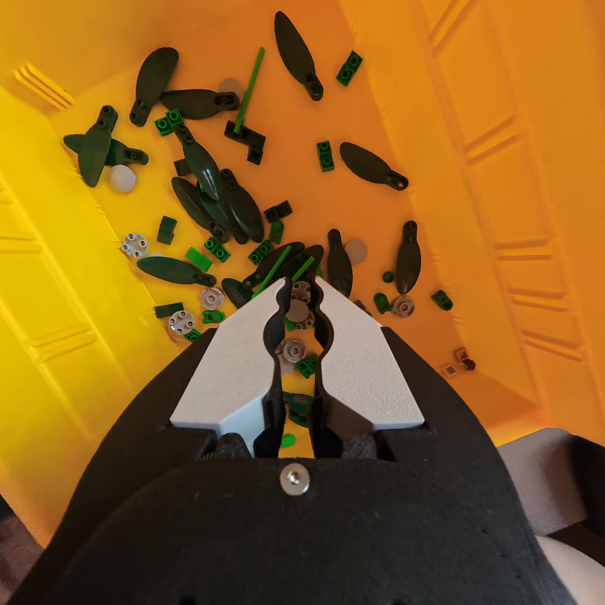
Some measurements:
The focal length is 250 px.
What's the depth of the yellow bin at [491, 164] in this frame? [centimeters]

10

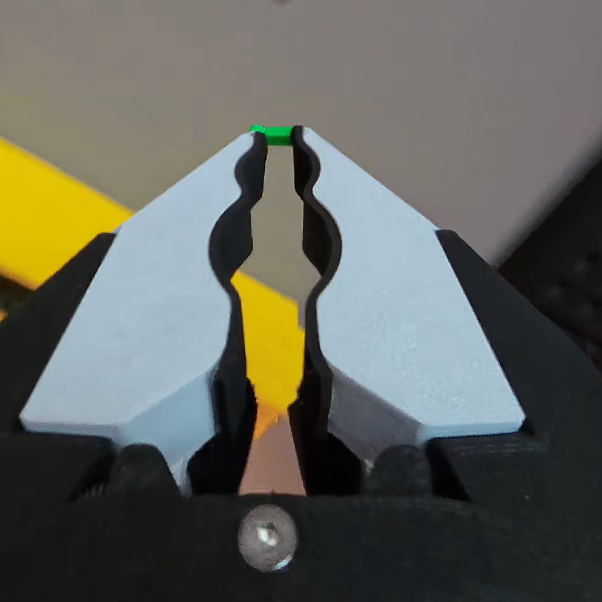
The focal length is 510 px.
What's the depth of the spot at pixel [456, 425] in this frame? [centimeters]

7

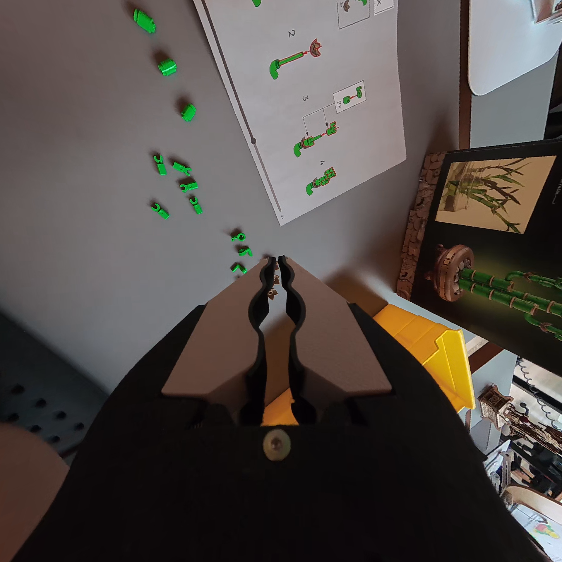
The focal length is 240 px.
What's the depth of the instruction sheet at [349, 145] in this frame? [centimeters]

25

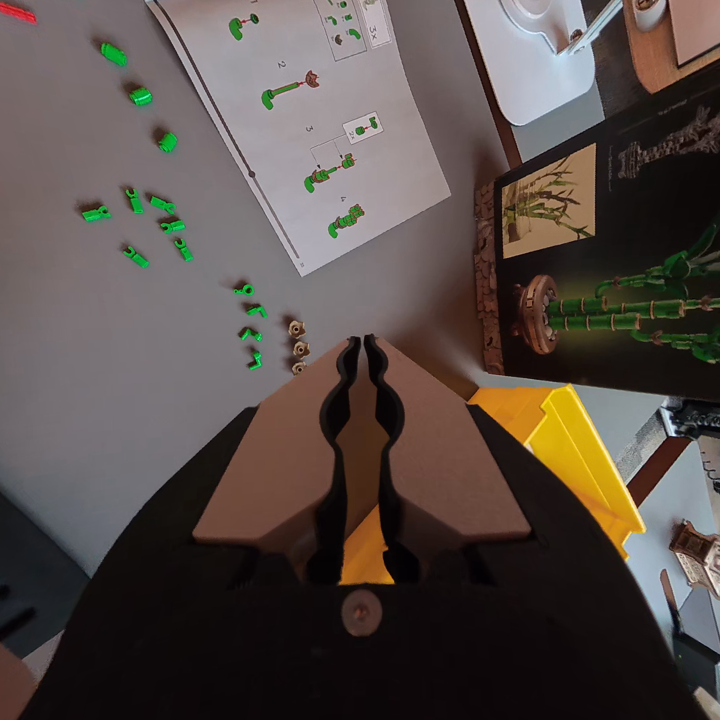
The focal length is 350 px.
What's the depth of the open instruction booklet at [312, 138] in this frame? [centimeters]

29

